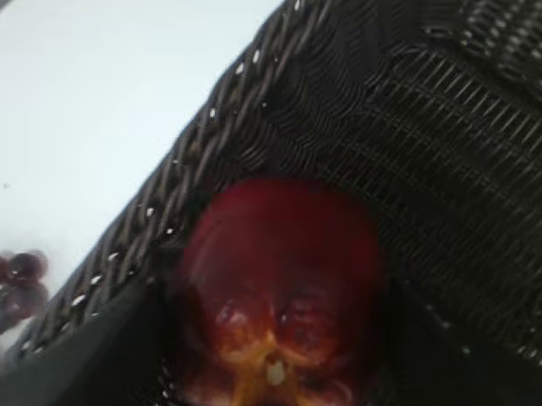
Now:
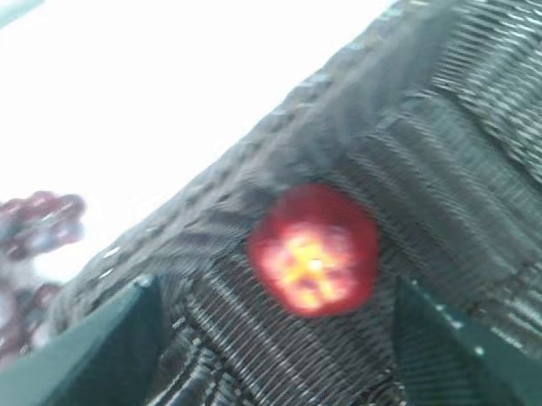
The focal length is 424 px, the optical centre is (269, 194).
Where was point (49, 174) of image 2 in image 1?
out of view
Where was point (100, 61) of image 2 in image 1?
out of view
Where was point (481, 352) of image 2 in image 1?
on the gripper
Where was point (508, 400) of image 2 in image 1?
on the gripper
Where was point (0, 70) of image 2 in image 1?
out of view
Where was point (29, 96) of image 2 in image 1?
out of view
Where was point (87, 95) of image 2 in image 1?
out of view
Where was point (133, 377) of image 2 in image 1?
on the gripper
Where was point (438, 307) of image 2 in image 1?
on the gripper
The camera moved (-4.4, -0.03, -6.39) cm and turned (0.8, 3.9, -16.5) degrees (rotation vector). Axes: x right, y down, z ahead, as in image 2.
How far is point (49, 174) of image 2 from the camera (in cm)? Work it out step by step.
Match in image 1: out of view, so can't triangulate
Depth ≈ 29.0 cm
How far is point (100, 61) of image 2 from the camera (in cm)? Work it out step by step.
Match in image 1: out of view, so can't triangulate
Depth ≈ 29.3 cm
